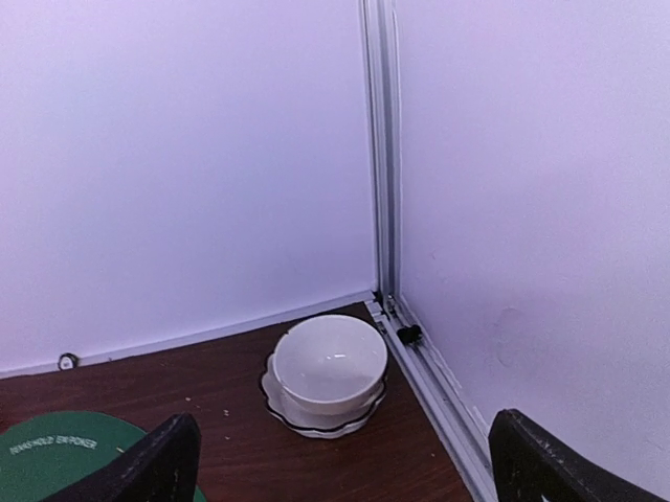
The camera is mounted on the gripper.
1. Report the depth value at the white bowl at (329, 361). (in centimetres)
39.6 centimetres
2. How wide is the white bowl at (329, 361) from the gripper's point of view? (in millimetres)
114 millimetres
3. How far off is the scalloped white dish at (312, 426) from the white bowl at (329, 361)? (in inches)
3.5 inches
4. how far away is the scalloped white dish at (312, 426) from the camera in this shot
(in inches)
12.7 inches
